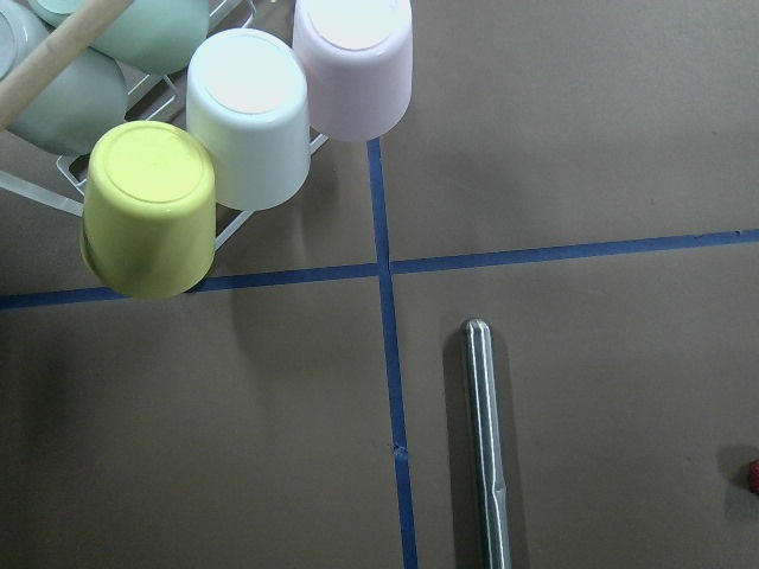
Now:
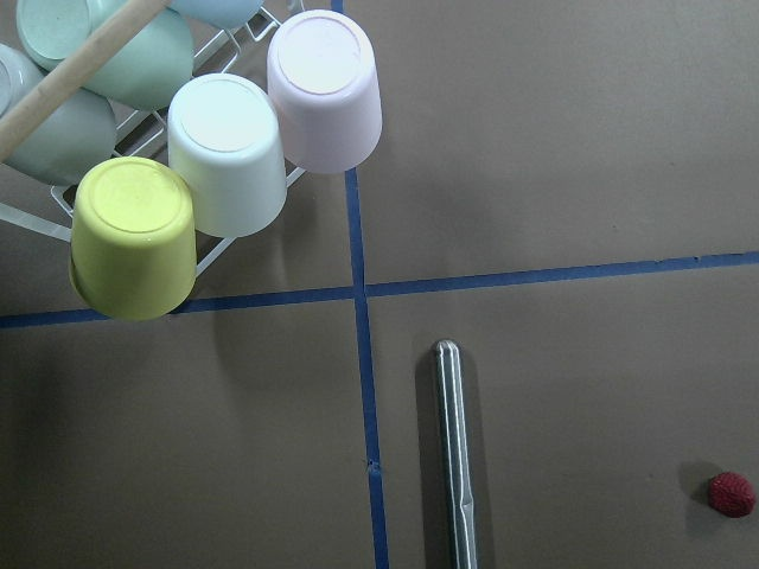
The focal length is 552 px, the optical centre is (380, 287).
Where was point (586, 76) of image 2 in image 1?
[623, 39]
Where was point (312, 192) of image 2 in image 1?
[333, 163]
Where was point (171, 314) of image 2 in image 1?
[187, 293]
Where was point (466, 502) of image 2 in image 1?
[499, 486]
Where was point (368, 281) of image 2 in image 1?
[393, 257]
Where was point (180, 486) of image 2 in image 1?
[199, 472]
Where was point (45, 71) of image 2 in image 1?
[51, 27]
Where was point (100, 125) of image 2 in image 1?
[110, 88]
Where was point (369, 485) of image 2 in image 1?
[395, 470]
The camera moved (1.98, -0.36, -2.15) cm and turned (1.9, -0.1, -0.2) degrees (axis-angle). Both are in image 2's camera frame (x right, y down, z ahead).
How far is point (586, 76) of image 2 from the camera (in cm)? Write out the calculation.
Same point in image 1: (623, 39)
Lens distortion: small
Without the rotation = (623, 39) rotated by (-1.9, 0.1, 0.2) degrees = (622, 61)
Shift in x = 622 - 586 = 36 px
Pixels from centre = 622 - 380 = 242 px
Depth = (focal length * move right - pixels from centre * move ahead) / shift = (552 * 1.98 - 242 * (-2.15)) / 36 = (1092.96 - (-520.3)) / 36 = 1613.26 / 36 = 44.8 cm
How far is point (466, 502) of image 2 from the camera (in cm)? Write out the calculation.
Same point in image 1: (499, 486)
Lens distortion: small
Without the rotation = (499, 486) rotated by (-1.9, 0.1, 0.2) degrees = (501, 507)
Shift in x = 501 - 466 = 35 px
Pixels from centre = 501 - 380 = 121 px
Depth = (focal length * move right - pixels from centre * move ahead) / shift = (552 * 1.98 - 121 * (-2.15)) / 35 = (1092.96 - (-260.15)) / 35 = 1353.11 / 35 = 38.7 cm
